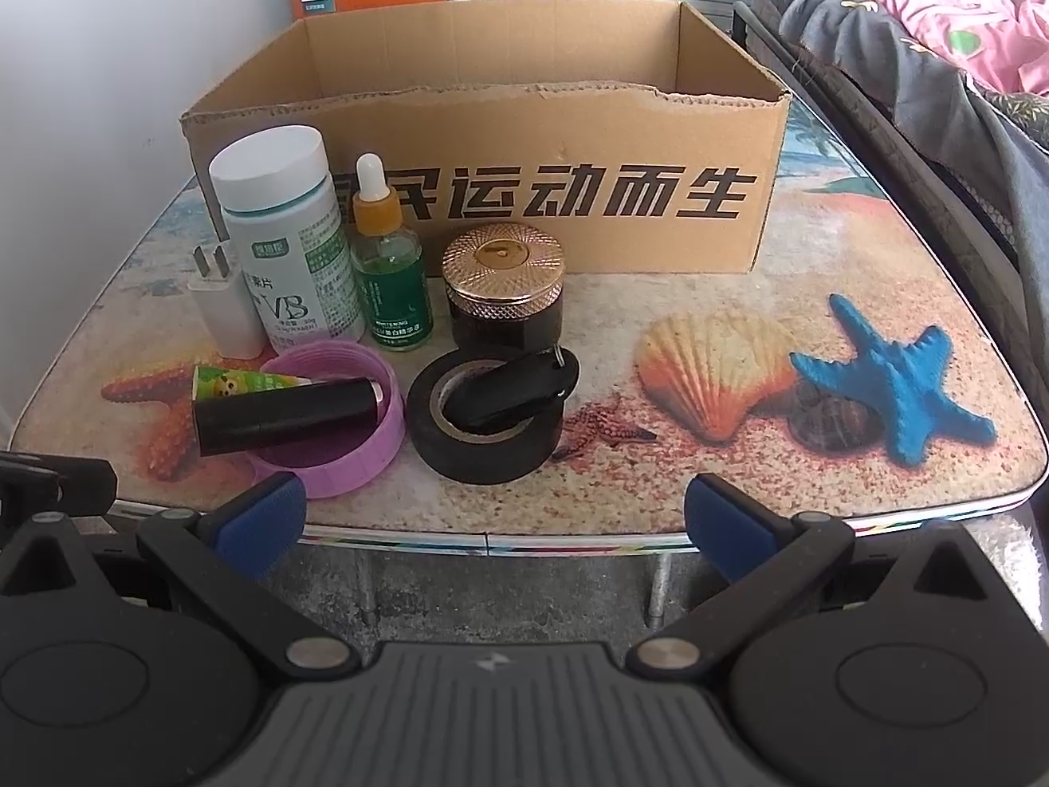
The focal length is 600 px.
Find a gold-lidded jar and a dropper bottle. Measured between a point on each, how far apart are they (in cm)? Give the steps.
Gold-lidded jar: pixel (504, 270), depth ≈ 25.9 cm
Dropper bottle: pixel (385, 249), depth ≈ 25.2 cm
Difference in the image plane ≈ 5.2 cm
Depth difference = 25.9 - 25.2 = 0.7 cm
Straight-line distance = √(difference in the image plane² + depth difference²) = √(5.2² + 0.7²) = 5.2 cm
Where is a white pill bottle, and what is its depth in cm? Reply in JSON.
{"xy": [274, 188], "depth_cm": 22.0}
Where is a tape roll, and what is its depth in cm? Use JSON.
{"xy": [469, 458], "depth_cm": 22.6}
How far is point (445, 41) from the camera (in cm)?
42.4
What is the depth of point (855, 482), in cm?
21.5
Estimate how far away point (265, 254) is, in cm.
23.8
